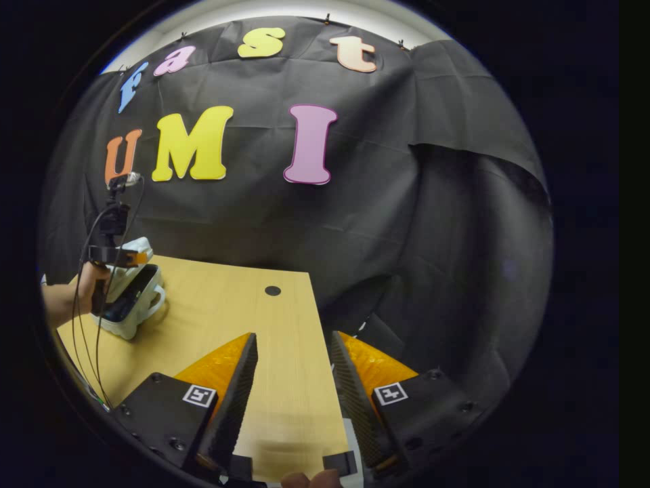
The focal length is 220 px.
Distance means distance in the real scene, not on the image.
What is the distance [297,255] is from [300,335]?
37.5 cm

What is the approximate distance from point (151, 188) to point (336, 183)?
73.2cm

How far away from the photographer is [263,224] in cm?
73.0

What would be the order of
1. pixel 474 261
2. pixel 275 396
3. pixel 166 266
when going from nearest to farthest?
pixel 275 396, pixel 474 261, pixel 166 266

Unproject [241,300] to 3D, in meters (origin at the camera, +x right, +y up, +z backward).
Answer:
(-0.254, -0.200, -0.597)

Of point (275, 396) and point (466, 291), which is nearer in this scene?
point (275, 396)

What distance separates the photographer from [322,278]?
0.867 metres

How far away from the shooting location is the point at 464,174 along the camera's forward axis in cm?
59.1

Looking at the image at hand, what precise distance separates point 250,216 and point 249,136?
0.324m

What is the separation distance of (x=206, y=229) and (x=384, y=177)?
2.325 ft

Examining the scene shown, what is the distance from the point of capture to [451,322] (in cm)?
62.5

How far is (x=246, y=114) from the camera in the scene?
564 mm

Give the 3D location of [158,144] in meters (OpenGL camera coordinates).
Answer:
(-0.631, 0.455, -0.544)

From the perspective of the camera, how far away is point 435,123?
606mm

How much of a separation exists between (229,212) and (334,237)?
39.7 centimetres

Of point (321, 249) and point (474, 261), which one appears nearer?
point (474, 261)

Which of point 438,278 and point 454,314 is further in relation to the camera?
point 438,278

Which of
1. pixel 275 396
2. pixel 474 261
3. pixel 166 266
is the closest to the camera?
pixel 275 396

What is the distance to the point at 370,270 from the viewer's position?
0.887 metres

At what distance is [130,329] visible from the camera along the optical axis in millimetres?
294

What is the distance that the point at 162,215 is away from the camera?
0.652 metres

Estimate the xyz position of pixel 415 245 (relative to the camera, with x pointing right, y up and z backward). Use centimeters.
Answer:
(37.5, -0.7, -82.1)

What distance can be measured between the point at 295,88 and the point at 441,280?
94.9cm
